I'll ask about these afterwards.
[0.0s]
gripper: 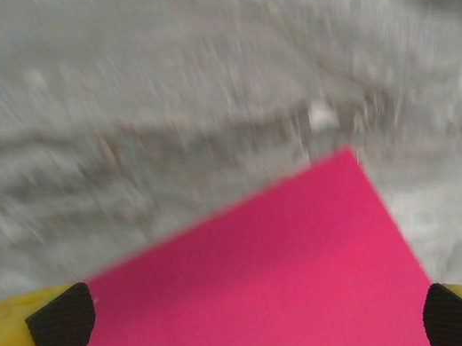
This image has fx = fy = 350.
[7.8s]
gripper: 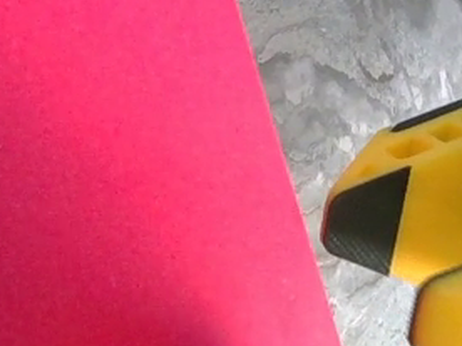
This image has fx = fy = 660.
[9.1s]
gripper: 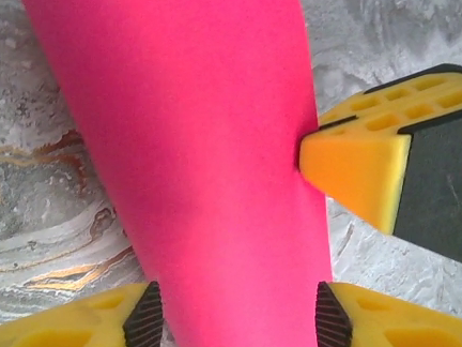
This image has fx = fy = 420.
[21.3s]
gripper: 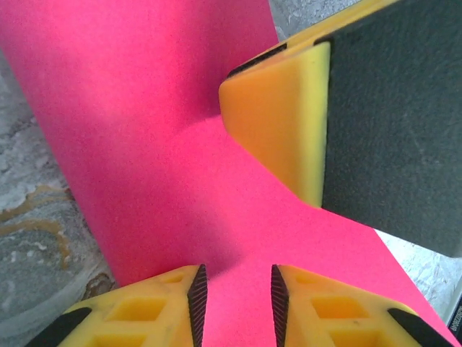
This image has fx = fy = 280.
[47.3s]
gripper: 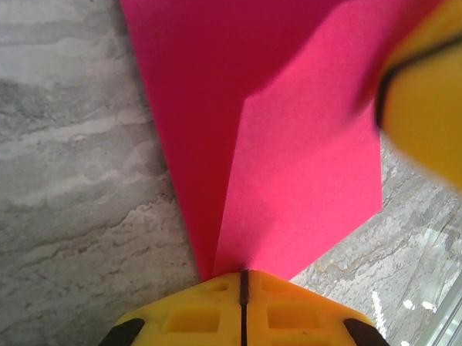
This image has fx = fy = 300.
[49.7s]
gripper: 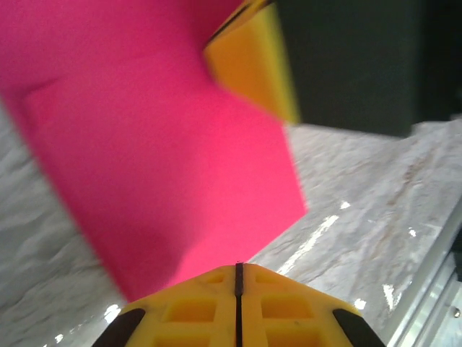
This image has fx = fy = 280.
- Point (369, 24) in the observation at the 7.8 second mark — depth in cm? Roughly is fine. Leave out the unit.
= 29
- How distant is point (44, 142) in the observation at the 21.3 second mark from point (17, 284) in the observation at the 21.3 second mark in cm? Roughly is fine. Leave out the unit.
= 3
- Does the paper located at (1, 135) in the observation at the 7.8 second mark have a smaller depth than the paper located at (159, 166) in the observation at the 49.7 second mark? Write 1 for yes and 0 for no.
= 1
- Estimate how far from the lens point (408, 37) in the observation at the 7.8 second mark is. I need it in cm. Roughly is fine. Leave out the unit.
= 34
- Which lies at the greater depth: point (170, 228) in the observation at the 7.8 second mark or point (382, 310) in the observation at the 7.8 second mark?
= point (382, 310) in the observation at the 7.8 second mark
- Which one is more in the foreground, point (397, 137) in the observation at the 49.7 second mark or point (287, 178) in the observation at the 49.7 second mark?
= point (397, 137) in the observation at the 49.7 second mark
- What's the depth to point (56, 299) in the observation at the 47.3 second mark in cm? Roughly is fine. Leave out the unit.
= 6
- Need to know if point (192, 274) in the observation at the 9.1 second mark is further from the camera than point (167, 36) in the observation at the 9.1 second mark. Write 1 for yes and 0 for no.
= 1
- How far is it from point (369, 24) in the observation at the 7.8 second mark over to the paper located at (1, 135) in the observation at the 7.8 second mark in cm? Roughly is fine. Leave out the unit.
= 24
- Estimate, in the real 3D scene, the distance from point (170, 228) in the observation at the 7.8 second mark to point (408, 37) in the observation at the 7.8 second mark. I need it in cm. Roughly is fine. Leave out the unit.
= 28
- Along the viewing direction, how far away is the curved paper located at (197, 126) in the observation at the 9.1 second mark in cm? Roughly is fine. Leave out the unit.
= 12
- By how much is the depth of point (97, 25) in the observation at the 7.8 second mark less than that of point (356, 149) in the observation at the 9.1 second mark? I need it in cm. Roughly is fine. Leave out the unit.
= 5
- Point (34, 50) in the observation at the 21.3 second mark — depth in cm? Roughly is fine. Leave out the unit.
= 6
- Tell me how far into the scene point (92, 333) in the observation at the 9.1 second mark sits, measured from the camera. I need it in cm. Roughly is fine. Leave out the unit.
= 7
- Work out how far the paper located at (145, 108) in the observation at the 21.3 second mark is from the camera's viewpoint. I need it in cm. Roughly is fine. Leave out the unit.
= 8
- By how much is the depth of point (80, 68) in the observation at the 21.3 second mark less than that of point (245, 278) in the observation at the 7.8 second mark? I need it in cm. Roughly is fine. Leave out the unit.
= 3
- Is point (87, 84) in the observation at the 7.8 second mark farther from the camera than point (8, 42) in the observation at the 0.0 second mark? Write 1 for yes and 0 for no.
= 0
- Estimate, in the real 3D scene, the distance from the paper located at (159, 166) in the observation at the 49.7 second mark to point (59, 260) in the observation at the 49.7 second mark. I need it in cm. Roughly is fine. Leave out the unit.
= 4
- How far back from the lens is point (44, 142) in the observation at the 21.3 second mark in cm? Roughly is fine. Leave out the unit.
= 7
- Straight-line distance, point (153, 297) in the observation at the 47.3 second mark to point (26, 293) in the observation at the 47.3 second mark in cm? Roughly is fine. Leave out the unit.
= 3
